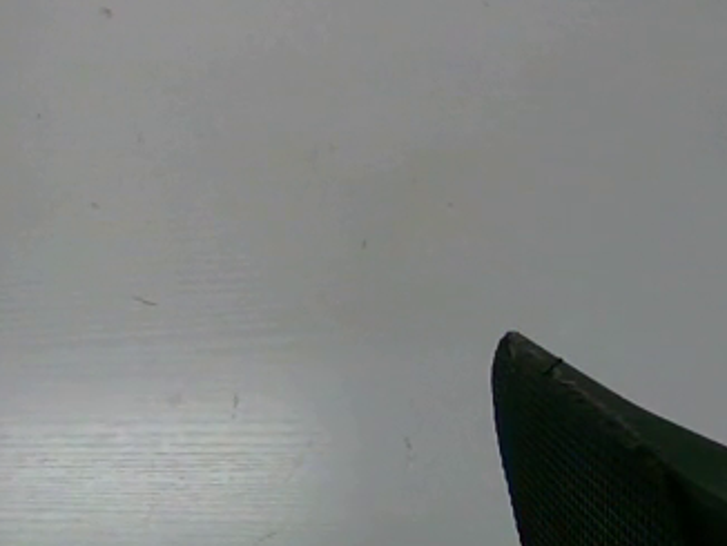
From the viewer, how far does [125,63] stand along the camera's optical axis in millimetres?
464

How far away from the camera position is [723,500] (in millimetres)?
82

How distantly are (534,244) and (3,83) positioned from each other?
294 mm

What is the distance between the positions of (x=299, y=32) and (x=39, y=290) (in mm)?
200

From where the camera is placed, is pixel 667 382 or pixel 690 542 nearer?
pixel 690 542

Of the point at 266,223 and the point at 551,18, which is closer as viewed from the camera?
the point at 266,223

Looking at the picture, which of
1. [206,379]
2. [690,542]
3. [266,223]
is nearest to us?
[690,542]

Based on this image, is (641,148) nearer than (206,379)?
No

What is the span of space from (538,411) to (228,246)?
0.331 meters

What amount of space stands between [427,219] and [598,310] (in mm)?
97

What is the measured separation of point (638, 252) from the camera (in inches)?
18.40

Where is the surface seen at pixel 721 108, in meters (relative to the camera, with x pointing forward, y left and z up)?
(0.500, -0.195, 0.091)

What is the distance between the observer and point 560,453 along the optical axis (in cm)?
11.6

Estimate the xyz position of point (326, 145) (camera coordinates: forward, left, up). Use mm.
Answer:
(464, 20, 67)

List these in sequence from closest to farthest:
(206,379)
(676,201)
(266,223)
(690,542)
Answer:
(690,542)
(206,379)
(266,223)
(676,201)

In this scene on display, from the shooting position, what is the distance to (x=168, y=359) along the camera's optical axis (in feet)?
1.378

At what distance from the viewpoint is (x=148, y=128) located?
45.4cm

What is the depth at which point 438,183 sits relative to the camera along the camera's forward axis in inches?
18.31

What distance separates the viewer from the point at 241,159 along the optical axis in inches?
17.92

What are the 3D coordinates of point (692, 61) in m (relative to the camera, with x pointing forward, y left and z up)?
(0.506, -0.182, 0.119)

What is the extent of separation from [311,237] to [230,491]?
13.1 centimetres

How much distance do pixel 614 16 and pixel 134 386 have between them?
13.20 inches

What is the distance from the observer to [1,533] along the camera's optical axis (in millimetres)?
387
